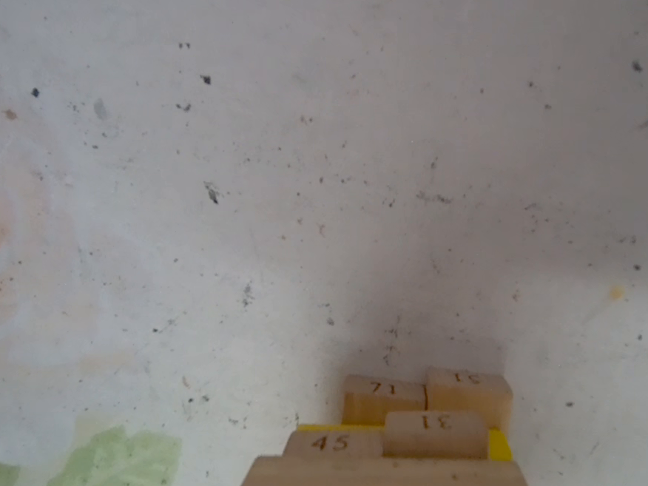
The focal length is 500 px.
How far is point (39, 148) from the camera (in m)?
0.15
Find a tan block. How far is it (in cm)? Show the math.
Location: (459, 388)
Edge pixels: (426, 391), (512, 404)
Apparent size = √((512 - 426)² + (404 - 391)²) = 87 px
True size ≈ 2.6 cm
Distance from the camera = focal length × true size / apparent size = 500 × 2.6 / 87 = 14.9 cm
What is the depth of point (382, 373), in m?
0.16
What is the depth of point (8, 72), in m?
0.15
